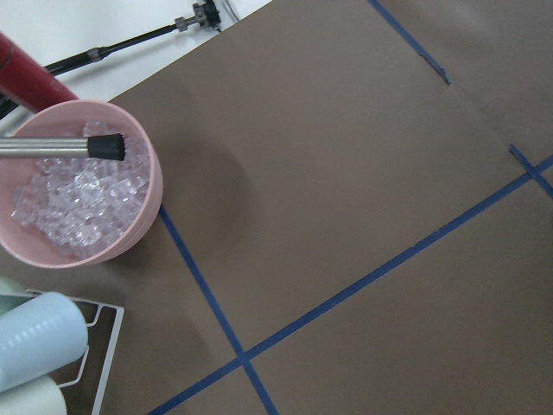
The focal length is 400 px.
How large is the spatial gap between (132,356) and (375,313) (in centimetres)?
28.7

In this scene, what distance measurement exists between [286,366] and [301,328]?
4.3cm

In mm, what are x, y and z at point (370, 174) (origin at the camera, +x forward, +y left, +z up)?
(494, -115, 44)

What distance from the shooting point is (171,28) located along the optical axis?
0.600 meters

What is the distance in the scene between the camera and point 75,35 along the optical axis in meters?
0.625

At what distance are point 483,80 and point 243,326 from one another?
42.5cm

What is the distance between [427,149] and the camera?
1.617ft

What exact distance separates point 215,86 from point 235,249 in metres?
0.232

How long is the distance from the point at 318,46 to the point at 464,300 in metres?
0.374

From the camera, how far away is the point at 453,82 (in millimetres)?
512

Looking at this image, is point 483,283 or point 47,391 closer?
point 47,391

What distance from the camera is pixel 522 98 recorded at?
0.493 m

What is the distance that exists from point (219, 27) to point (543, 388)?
1.985 feet

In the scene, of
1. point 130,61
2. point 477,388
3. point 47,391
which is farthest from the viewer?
point 130,61

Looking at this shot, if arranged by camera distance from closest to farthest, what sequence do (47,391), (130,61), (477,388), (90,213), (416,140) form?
1. (47,391)
2. (477,388)
3. (90,213)
4. (416,140)
5. (130,61)

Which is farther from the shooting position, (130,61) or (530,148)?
(130,61)

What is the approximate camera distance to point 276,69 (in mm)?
553

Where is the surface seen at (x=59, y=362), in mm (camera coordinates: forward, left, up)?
(377, 205, -144)

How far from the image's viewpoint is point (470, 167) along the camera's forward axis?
0.479m

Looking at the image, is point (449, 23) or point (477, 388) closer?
point (477, 388)

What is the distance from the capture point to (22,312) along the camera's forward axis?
0.363 metres

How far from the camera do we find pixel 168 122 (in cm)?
55.3

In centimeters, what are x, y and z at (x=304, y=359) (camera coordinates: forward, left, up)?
(44.7, -3.1, -16.6)
